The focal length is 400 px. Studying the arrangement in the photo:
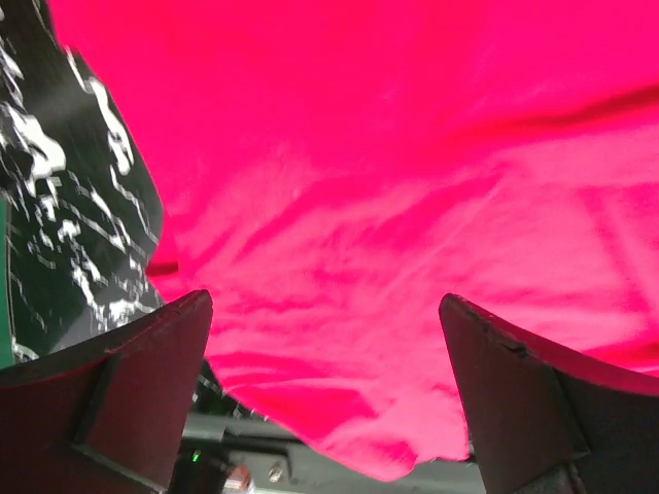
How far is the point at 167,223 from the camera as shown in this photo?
0.264 metres

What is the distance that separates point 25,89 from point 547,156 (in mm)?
282

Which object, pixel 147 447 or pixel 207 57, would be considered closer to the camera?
pixel 147 447

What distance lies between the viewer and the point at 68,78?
214 millimetres

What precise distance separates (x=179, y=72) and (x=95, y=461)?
0.184 meters

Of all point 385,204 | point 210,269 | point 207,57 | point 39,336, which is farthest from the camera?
point 39,336

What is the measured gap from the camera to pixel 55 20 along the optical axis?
0.195 m

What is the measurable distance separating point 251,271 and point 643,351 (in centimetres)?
27.3

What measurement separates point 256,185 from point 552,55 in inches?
6.32

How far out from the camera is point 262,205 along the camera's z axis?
0.241m

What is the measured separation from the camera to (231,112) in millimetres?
212

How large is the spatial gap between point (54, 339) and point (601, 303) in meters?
0.444

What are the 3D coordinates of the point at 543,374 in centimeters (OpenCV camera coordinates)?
(4.2, 2.4, 7.8)

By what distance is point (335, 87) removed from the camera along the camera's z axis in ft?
0.645

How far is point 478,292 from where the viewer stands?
26.5 centimetres

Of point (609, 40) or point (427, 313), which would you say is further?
point (427, 313)

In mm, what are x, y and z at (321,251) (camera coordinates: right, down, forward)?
(-6, 1, 253)

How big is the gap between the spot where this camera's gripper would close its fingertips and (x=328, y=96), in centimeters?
10.9

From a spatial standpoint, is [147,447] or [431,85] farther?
[431,85]

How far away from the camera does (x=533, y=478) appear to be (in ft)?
0.270

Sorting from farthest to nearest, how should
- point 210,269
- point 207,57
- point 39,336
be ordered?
point 39,336 > point 210,269 > point 207,57

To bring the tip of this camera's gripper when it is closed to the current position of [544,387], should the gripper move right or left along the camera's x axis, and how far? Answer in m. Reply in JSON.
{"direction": "right", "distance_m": 0.044}

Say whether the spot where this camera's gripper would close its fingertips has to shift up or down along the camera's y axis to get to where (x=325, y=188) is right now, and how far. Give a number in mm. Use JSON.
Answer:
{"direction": "up", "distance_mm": 55}

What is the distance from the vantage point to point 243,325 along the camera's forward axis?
30.8 centimetres

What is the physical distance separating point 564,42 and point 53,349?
0.455 metres

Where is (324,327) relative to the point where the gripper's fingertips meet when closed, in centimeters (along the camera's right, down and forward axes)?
(-0.3, 3.9, 15.4)

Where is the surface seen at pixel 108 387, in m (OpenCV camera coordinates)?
(-0.046, 0.028, 0.082)
